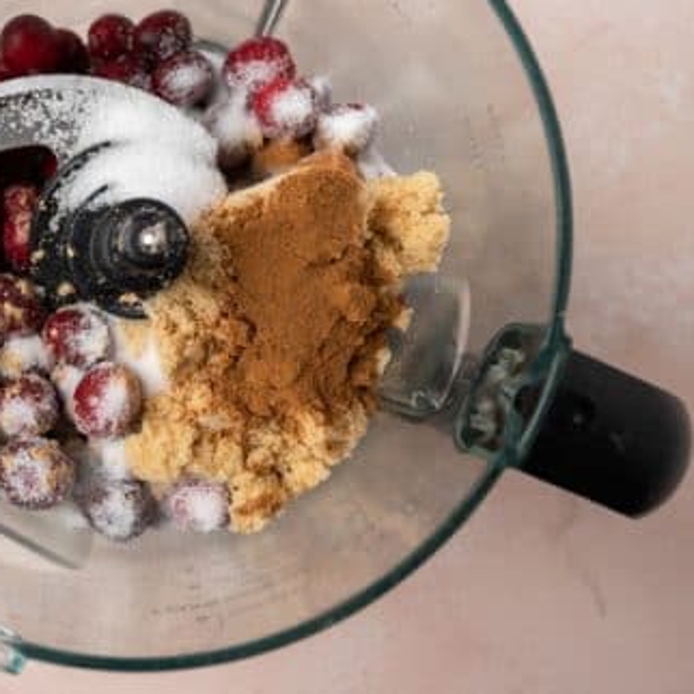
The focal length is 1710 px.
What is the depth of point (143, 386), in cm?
40.0
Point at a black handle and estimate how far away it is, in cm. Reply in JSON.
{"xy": [611, 438], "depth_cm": 36.8}
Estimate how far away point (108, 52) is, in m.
0.445
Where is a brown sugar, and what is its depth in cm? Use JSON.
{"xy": [283, 330], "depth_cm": 38.8}
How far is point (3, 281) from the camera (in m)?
0.416
